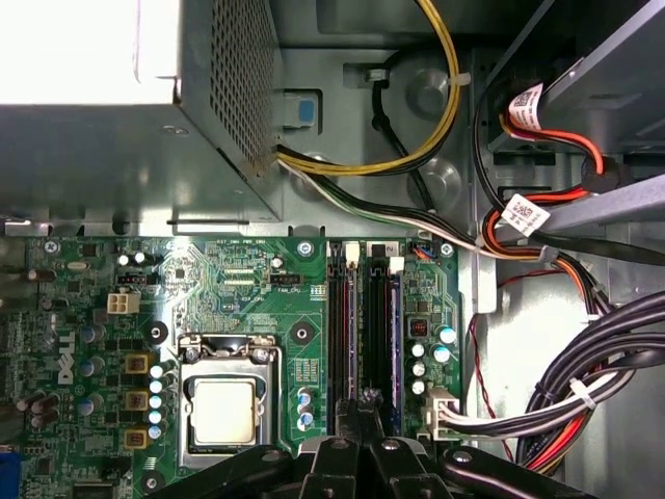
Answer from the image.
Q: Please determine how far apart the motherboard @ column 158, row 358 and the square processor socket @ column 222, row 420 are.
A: roughly 4.6 centimetres
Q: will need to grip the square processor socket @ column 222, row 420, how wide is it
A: roughly 3.1 centimetres
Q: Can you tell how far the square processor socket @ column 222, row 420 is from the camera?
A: roughly 20.3 centimetres
